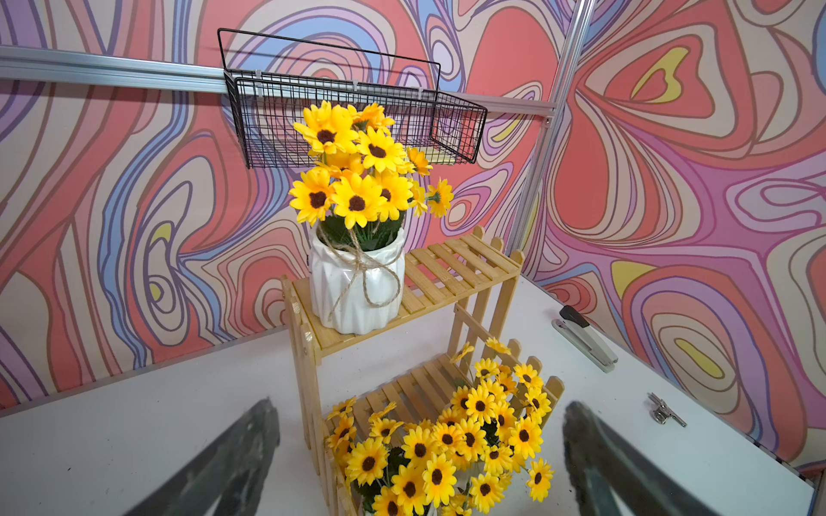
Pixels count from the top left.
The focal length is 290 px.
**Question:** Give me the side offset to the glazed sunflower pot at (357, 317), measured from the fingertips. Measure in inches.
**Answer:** left by 2.0

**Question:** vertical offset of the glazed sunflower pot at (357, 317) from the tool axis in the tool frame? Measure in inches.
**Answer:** down by 2.9

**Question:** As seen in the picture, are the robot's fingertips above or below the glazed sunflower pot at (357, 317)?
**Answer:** below

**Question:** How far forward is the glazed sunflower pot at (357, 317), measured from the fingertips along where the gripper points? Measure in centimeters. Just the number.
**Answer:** 14.1

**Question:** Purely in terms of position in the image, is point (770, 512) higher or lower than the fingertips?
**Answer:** lower

